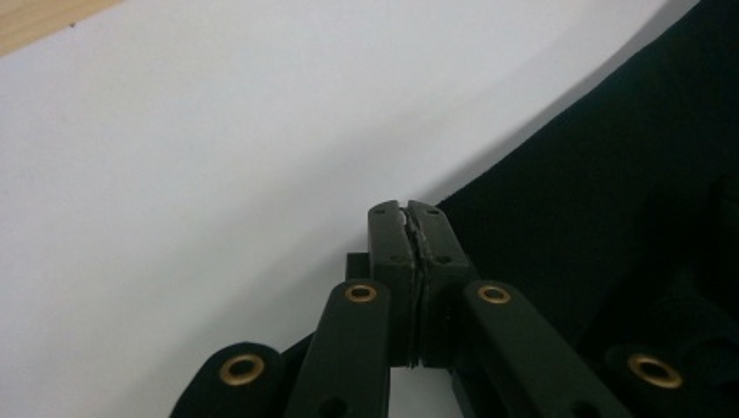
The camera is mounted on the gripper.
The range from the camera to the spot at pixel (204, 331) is 6.3 in.
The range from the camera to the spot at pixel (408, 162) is 7.8 in.
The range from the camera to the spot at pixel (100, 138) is 7.9 in.
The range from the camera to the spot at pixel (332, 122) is 8.2 in.
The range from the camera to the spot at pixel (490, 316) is 2.6 in.
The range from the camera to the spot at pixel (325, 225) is 7.2 in.
